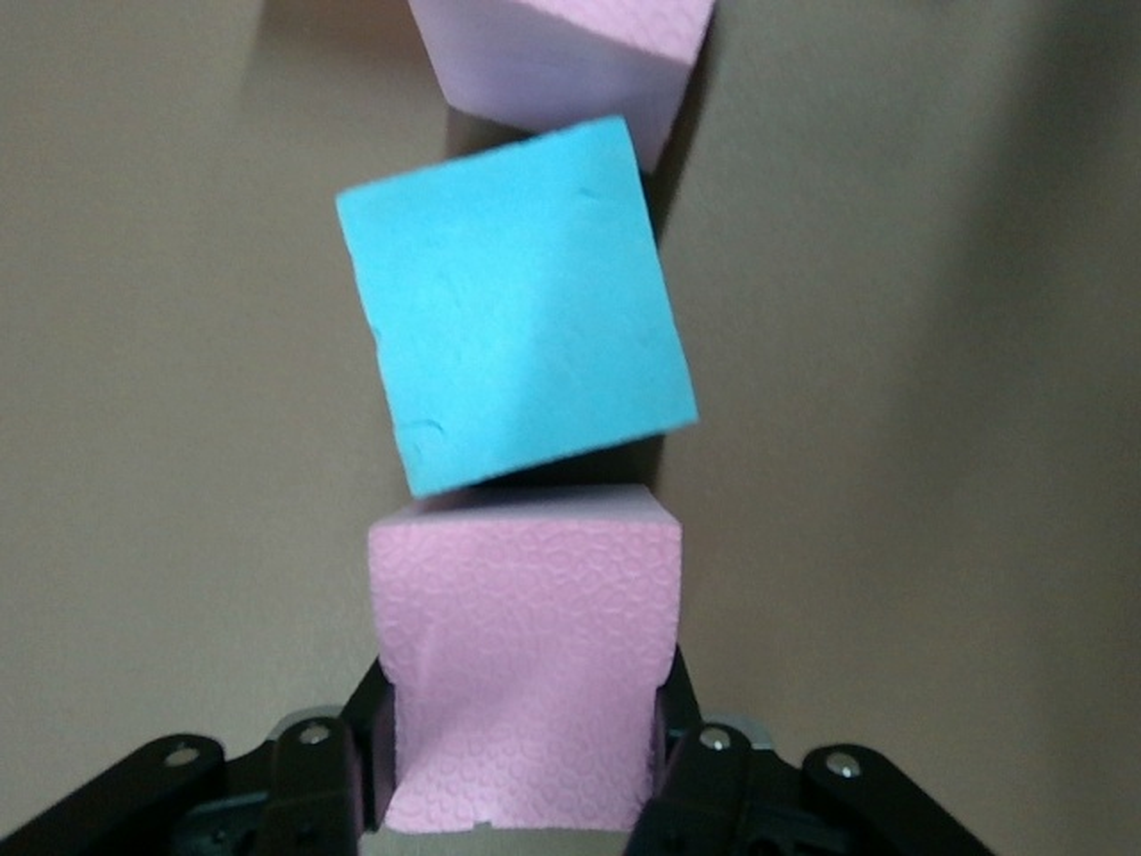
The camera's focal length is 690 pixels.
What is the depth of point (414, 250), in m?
0.13
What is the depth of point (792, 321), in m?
0.19
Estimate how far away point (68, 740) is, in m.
0.20
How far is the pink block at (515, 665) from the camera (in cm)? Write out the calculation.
True span ≈ 5.6 cm
Opposite edges: (385, 673), (672, 656)
Apparent span = √((672 - 385)² + (673 - 656)²) = 288 px
Depth = focal length · true span / apparent span = 690 · 5.6 / 288 = 13.4 cm
